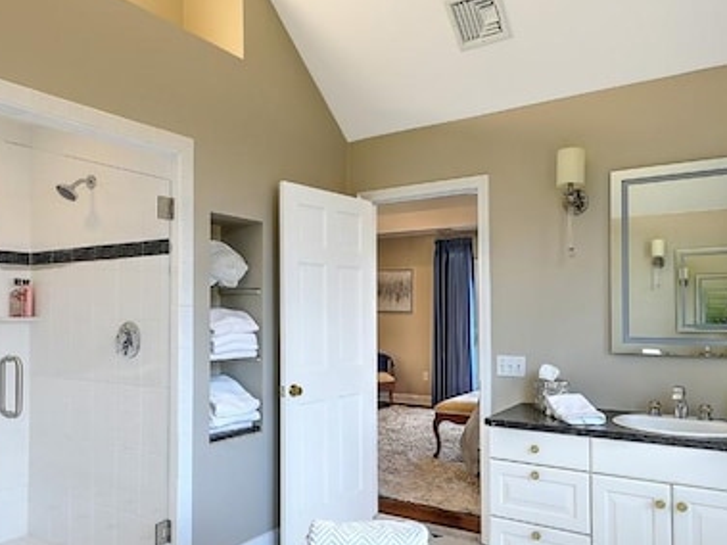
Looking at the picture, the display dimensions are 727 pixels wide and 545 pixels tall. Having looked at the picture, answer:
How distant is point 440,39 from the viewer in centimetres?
298

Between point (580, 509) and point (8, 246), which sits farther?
point (8, 246)

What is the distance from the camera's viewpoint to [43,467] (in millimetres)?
3150

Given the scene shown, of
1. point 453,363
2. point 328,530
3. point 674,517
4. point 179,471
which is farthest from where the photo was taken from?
point 453,363

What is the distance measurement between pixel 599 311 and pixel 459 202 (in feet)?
12.5

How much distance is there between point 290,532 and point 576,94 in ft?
8.98

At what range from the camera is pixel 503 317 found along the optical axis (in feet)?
10.1

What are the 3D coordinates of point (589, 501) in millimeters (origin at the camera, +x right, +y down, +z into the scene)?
(954, 967, 2296)

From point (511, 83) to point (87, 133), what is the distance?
2.10m

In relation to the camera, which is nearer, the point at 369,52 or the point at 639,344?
the point at 639,344

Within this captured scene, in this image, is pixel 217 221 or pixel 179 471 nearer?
pixel 179 471

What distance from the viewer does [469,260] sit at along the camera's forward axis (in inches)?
296

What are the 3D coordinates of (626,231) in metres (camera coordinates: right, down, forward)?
(1.31, -0.20, 2.78)

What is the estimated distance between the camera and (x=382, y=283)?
8.16 m

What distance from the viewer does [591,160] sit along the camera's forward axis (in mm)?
2901

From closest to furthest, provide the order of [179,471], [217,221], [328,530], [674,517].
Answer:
1. [328,530]
2. [674,517]
3. [179,471]
4. [217,221]

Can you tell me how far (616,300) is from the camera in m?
2.77

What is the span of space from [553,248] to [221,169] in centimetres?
177

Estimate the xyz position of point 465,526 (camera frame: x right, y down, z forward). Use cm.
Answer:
(61, 153, 329)

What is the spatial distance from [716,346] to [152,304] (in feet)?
8.69

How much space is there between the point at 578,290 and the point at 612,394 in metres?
0.55

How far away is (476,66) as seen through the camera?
9.94ft

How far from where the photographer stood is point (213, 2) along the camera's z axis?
3.10 meters
